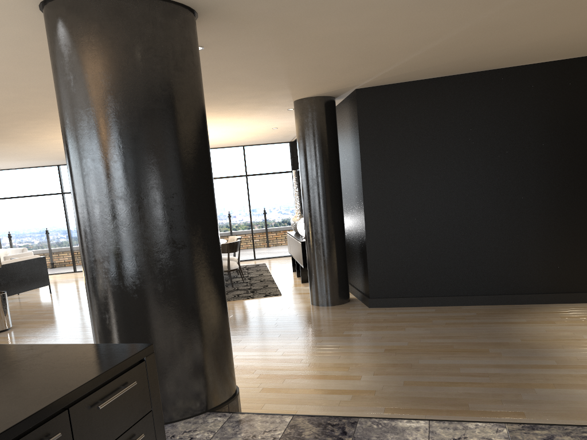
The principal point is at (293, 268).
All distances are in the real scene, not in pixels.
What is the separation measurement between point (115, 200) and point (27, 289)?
7.66 meters

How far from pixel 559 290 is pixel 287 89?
3.94 metres

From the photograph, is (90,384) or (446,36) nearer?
(90,384)

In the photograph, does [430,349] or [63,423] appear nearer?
[63,423]

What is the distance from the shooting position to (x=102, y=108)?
284 centimetres

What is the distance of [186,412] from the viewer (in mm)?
3192

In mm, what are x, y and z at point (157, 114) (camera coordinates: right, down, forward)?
(-792, -894, 2943)

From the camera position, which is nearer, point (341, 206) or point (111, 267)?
point (111, 267)

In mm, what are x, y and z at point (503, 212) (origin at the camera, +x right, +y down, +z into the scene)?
(2466, -660, 5940)

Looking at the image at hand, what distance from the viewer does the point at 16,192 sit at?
498 inches

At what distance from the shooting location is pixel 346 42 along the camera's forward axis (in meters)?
4.14

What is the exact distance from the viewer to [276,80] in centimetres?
531

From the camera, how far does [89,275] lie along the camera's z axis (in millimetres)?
3026

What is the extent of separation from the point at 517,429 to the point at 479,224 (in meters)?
3.76

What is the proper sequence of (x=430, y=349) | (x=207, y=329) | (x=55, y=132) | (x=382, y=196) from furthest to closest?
(x=55, y=132), (x=382, y=196), (x=430, y=349), (x=207, y=329)

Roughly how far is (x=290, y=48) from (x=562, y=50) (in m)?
2.91

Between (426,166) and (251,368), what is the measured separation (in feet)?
10.6

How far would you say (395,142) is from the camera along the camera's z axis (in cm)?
613

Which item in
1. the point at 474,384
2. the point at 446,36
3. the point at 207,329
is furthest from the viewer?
the point at 446,36

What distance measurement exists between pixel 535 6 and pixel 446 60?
146 cm

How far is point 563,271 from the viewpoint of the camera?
588cm

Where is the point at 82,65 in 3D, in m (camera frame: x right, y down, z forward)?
(-1.17, -1.12, 2.80)

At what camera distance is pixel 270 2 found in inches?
123
